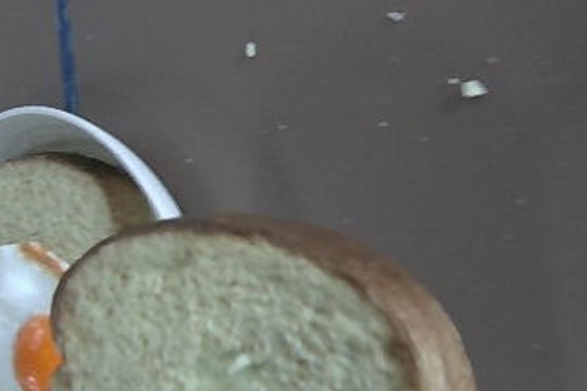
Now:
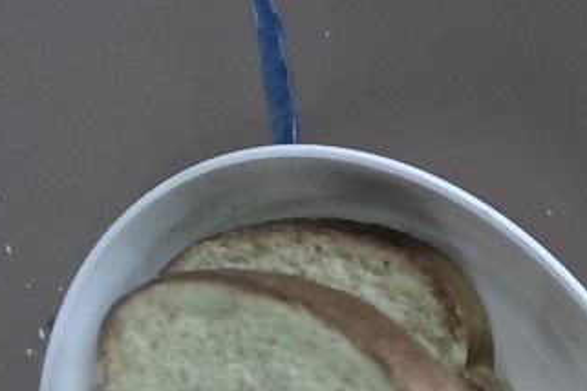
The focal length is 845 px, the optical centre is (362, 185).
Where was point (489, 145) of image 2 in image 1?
[162, 117]
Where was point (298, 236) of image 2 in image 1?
[48, 164]
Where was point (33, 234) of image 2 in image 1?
out of view
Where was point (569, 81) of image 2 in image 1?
[199, 82]
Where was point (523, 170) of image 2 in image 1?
[177, 135]
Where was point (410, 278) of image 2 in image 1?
[96, 194]
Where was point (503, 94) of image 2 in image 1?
[170, 86]
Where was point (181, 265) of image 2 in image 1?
out of view
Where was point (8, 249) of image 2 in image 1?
out of view
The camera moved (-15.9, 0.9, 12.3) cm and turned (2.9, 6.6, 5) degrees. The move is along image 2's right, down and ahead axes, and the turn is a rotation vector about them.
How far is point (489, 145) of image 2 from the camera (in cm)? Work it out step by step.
Match in image 1: (162, 117)
Lens distortion: small
Without the rotation = (162, 117) rotated by (-2.9, -6.6, -5) degrees = (53, 181)
Shift in x = 53 - 489 = -436 px
Pixels from centre = 53 - 362 = -309 px
Depth = (focal length * move right - pixels from centre * move ahead) / shift = (845 * (-15.9) - (-309) * 12.3) / (-436) = (-13435.5 - (-3800.7)) / (-436) = -9634.8 / (-436) = 22.1 cm
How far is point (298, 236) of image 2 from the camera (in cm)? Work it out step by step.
Match in image 1: (48, 164)
Lens distortion: small
Without the rotation = (48, 164) rotated by (-2.9, -6.6, -5) degrees = (-67, 240)
Shift in x = -67 - 298 = -365 px
Pixels from centre = -67 - 362 = -429 px
Depth = (focal length * move right - pixels from centre * move ahead) / shift = (845 * (-15.9) - (-429) * 12.3) / (-365) = (-13435.5 - (-5276.7)) / (-365) = -8158.8 / (-365) = 22.4 cm
